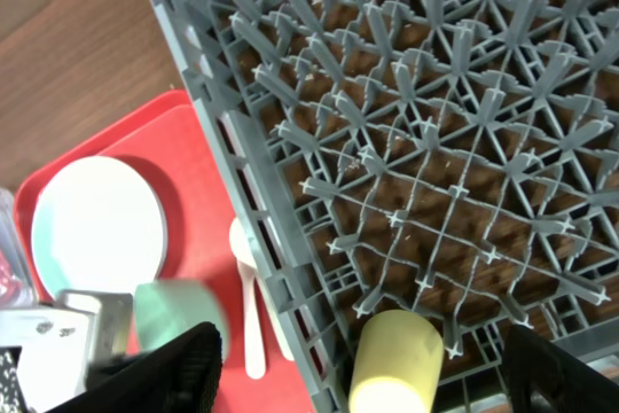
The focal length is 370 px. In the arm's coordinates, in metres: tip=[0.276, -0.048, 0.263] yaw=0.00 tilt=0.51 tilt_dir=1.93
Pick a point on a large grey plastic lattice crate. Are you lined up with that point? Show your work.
Large grey plastic lattice crate: at (470, 147)
Where the gripper would land: (415, 255)
Gap right in the picture ≈ 0.051 m
Gap up in the picture ≈ 0.103 m
Picture right, in the arm's axes = (cos(yaw), sin(yaw)) = (cos(0.00), sin(0.00)) = (1.000, 0.000)
Picture up, in the arm's axes = (-sin(yaw), cos(yaw)) = (0.000, 1.000)
Move = gap right × picture right + gap up × picture up = 0.051 × (1.000, 0.000) + 0.103 × (0.000, 1.000) = (0.051, 0.103) m
Goal = tip + move = (0.276, -0.048) + (0.051, 0.103) = (0.327, 0.055) m
Length of the move = √(0.051² + 0.103²) = 0.115 m
Lined up (within 0.02 m)? 0.115 ≥ 0.02, so no
